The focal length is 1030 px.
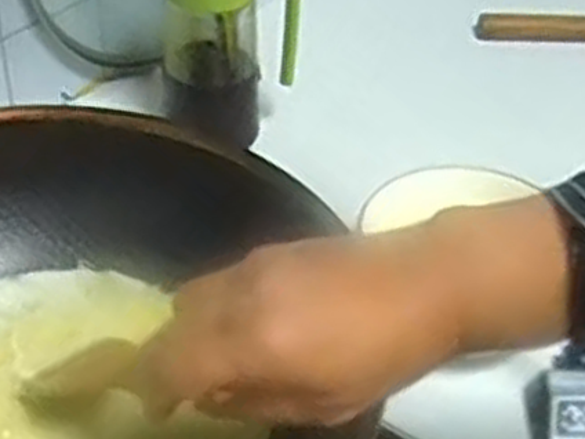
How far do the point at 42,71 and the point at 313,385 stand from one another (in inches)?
20.26

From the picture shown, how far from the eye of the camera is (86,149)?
0.576 m

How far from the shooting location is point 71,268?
1.926 ft

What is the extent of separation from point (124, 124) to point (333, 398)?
25.8 centimetres

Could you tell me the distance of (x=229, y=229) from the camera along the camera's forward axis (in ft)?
1.924

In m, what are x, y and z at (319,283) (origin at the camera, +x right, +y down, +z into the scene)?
(0.009, 0.023, 0.362)

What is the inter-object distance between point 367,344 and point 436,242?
0.045m

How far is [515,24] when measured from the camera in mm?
955

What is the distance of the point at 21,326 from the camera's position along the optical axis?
56.0cm

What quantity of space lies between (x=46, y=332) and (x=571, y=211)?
315 millimetres

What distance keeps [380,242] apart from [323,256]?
21 millimetres

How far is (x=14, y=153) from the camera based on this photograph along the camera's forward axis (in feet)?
1.880

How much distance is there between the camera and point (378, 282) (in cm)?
36.2

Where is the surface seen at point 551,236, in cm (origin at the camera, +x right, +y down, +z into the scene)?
(8.8, 0.6, 35.1)

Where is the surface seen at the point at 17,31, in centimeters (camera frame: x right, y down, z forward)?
(-20.2, -13.7, 76.5)

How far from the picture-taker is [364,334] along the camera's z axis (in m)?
0.357

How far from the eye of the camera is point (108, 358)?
1.608 ft
